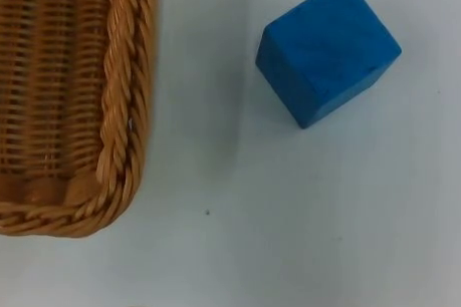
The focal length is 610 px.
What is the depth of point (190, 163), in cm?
34.9
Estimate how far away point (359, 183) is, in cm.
34.6
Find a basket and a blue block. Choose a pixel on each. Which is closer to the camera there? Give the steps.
Basket: pixel (8, 35), depth: about 35.4 cm
Blue block: pixel (327, 50), depth: about 30.7 cm
Compare the depths: 30.7 < 35.4
Closer to the camera: blue block
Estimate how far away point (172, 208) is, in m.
0.345
